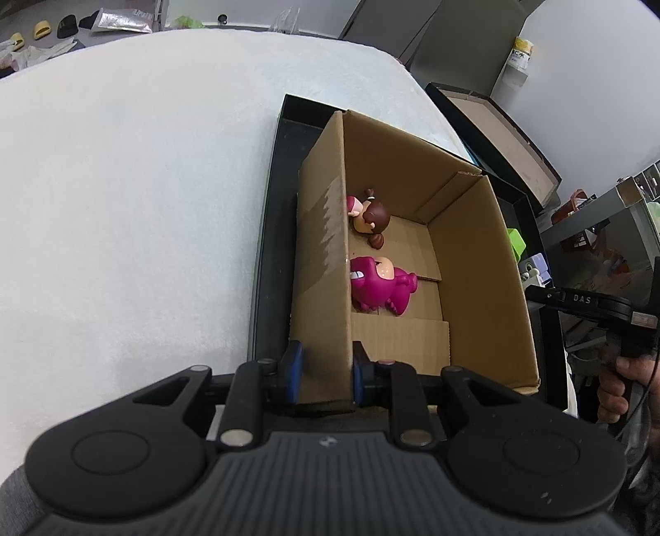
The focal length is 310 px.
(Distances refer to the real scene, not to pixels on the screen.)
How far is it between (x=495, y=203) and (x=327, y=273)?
171 mm

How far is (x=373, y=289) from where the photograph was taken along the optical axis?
22.8 centimetres

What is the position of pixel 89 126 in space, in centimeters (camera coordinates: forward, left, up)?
(21.5, 24.2, 15.1)

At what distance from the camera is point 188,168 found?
246mm

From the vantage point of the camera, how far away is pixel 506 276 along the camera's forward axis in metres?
0.21

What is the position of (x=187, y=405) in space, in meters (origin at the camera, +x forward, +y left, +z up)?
(0.068, 0.036, -0.034)

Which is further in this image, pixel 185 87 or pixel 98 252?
pixel 185 87

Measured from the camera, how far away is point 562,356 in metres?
0.33

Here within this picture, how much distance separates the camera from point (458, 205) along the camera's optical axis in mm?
270

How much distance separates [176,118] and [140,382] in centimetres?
25.4

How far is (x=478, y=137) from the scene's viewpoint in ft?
1.68

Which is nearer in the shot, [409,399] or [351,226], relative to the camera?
[409,399]

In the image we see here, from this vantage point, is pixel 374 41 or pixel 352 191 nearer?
pixel 352 191

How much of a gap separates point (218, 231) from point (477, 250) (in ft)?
0.71

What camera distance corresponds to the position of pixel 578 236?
1.716ft

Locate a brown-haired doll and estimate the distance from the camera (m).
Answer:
[371, 217], 0.257 m

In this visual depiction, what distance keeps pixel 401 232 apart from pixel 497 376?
0.539ft

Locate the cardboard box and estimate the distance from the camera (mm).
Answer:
[478, 264], 236 mm

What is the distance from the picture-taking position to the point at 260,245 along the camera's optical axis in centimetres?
22.1
